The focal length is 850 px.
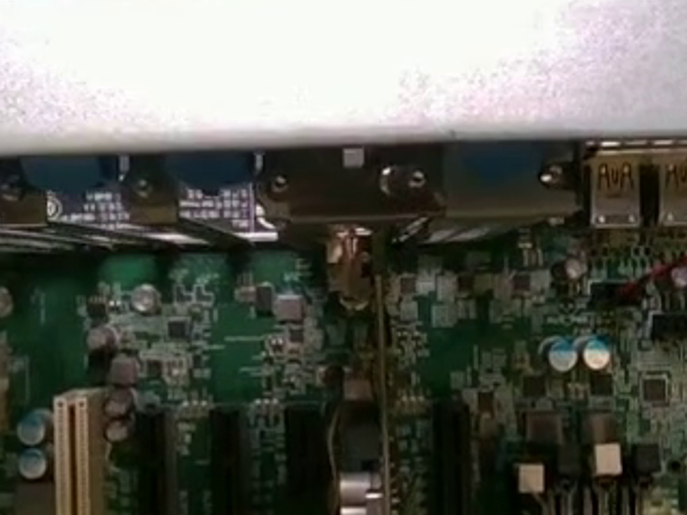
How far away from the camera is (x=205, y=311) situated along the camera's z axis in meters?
0.238

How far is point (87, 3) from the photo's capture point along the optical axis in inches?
3.42

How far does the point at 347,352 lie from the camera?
23.8 cm

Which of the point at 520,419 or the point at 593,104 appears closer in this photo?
the point at 593,104

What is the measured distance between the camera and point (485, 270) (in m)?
0.239

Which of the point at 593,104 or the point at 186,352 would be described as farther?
the point at 186,352

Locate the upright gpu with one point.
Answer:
[377,388]

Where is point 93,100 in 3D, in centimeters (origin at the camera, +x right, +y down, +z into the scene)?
(-2.6, -1.6, 8.7)

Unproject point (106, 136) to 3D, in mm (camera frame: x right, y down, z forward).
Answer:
(-24, -12, 87)

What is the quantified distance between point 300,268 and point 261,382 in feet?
0.111

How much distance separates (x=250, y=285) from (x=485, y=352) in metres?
0.068

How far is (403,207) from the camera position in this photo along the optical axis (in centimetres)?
12.9

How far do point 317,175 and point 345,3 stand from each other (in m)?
0.043

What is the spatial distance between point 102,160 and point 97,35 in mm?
34

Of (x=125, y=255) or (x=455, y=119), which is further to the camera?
(x=125, y=255)

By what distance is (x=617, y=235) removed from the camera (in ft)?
0.779

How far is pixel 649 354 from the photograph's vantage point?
9.37 inches

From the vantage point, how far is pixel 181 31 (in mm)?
87

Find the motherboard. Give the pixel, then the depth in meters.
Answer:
(608,367), 0.237 meters
